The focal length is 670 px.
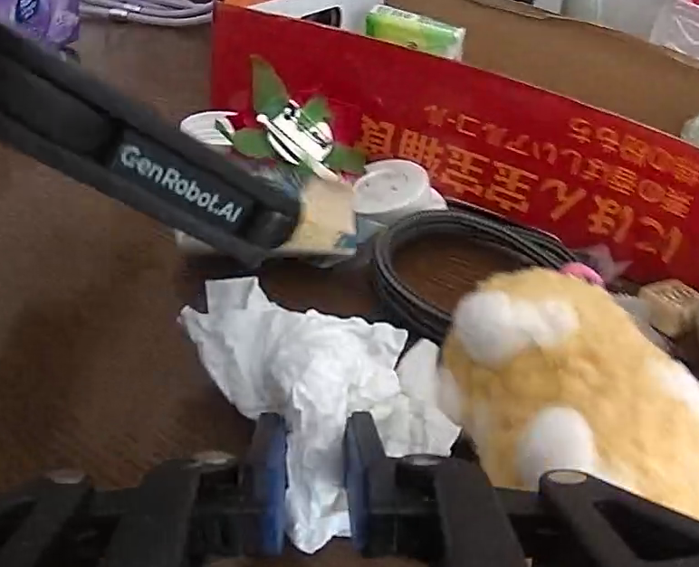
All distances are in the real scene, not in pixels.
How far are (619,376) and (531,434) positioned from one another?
0.025 m

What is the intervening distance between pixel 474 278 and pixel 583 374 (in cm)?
12.9

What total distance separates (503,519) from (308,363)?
7.2cm

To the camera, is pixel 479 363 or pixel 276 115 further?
pixel 276 115

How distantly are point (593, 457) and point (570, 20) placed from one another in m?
0.407

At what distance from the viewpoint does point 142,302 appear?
0.747 feet

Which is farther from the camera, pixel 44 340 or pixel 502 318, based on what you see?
pixel 44 340

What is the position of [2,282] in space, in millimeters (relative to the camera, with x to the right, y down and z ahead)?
(-126, 0, 222)

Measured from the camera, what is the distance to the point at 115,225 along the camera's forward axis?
26.3 cm

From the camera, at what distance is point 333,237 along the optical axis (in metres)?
0.243

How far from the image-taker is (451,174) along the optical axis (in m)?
0.302

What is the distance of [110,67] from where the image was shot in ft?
1.370

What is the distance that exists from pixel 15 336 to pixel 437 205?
18.4cm

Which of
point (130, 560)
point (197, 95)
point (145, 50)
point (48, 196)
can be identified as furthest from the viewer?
point (145, 50)

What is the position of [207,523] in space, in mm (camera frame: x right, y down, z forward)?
(-19, 33, 87)

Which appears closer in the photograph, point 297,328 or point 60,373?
point 297,328

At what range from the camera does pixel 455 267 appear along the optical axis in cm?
27.5

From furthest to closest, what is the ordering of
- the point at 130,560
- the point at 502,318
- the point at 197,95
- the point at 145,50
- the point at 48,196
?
the point at 145,50 → the point at 197,95 → the point at 48,196 → the point at 502,318 → the point at 130,560

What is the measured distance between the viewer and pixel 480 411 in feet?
0.526

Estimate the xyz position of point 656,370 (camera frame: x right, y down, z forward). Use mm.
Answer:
(71, 20, 143)

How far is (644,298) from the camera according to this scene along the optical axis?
0.258 m

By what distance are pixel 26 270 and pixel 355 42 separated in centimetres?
17.0

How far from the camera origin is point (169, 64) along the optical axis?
0.430m
